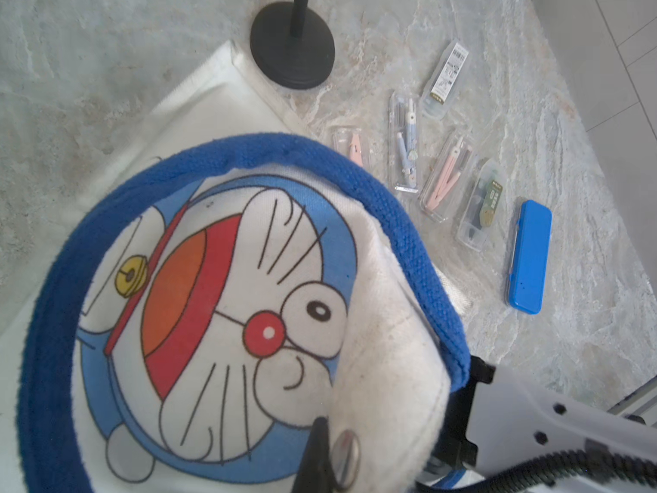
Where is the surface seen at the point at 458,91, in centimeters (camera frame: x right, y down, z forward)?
(20.3, -22.4, 45.8)

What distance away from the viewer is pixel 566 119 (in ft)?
1.670

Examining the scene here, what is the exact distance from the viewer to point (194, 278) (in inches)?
5.27

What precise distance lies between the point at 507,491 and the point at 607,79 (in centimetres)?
65.0

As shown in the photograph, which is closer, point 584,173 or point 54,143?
point 54,143

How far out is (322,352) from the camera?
4.70 inches

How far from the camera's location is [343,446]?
0.249 ft

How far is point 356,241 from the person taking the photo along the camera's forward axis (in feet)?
0.408

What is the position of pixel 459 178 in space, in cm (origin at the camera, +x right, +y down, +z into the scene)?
(19.0, -9.2, 42.2)

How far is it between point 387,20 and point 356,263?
46.7 cm

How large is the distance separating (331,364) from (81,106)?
385 mm

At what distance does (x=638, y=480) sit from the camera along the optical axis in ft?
0.426

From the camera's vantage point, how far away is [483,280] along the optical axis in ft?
1.328

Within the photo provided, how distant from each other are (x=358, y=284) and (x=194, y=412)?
3.41 inches

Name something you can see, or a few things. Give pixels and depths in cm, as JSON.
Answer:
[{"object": "metal snap", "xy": [347, 451], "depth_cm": 7.6}, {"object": "blue case", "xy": [528, 255], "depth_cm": 41.5}]

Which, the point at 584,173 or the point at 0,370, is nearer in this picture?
the point at 0,370

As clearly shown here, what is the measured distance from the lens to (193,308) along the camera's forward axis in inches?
5.14
